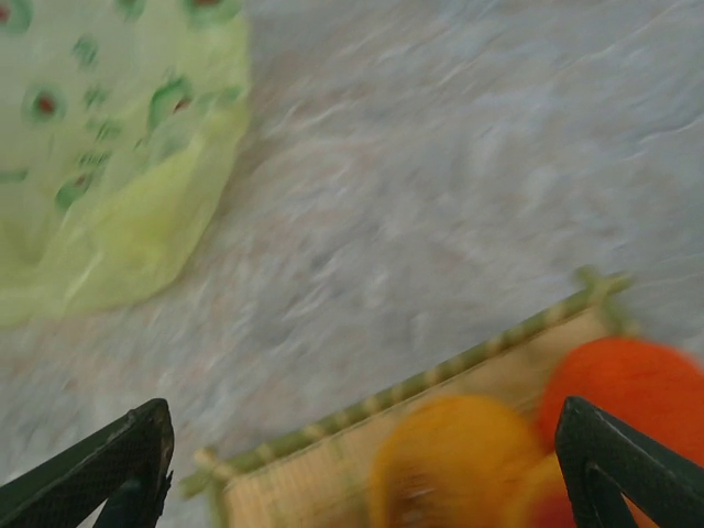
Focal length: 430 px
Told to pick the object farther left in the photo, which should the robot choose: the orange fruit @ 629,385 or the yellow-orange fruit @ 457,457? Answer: The yellow-orange fruit
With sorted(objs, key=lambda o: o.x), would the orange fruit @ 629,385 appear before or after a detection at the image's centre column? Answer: After
